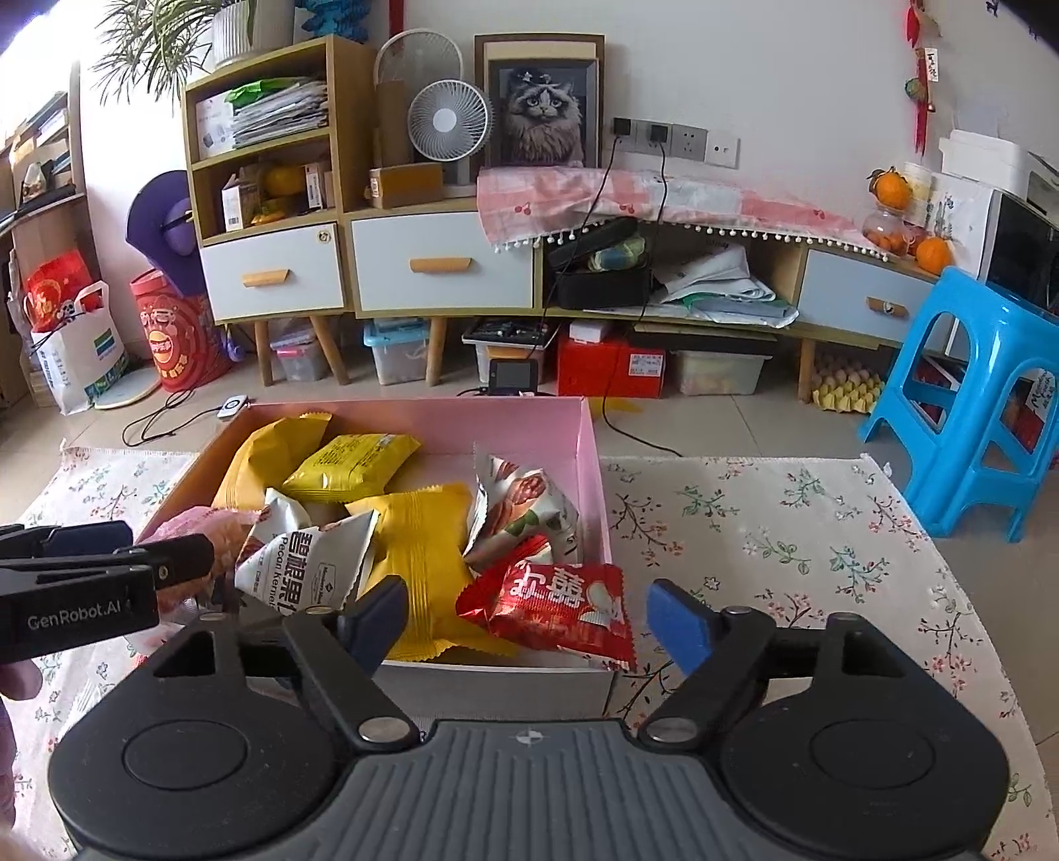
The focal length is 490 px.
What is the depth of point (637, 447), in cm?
90.9
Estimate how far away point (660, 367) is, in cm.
100.3
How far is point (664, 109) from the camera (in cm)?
88.5
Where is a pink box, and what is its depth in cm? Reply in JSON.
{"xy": [549, 434], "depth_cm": 32.7}
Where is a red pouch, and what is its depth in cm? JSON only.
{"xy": [549, 608], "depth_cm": 17.0}
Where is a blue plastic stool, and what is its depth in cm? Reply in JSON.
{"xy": [939, 479], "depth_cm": 66.6}
